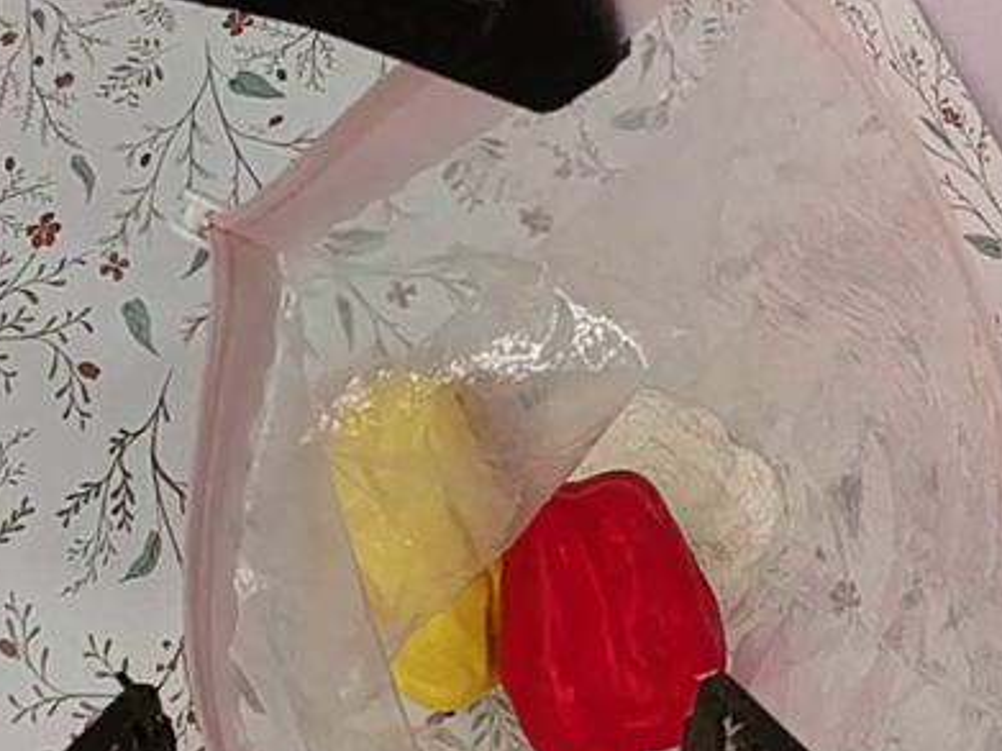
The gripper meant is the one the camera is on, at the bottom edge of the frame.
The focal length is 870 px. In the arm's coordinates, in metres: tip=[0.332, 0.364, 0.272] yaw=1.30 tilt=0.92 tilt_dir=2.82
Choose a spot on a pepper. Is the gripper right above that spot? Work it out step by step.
Pepper: at (611, 639)
Where the gripper would land: (386, 701)
Gap right in the image: about 0.063 m
Gap up in the image: about 0.016 m
Image right, in the arm's axes = (cos(yaw), sin(yaw)) = (cos(1.30), sin(1.30)) = (0.267, 0.964)
Image up, in the arm's axes = (-sin(yaw), cos(yaw)) = (-0.964, 0.267)
Move = gap right * image right + gap up * image up = 0.063 * (0.267, 0.964) + 0.016 * (-0.964, 0.267) = (0.001, 0.065) m
Target = tip + move = (0.332, 0.364) + (0.001, 0.065) = (0.333, 0.429) m
Length of the move = sqrt(0.001^2 + 0.065^2) = 0.065 m
Lined up (within 0.02 m)? 0.065 >= 0.02, so no
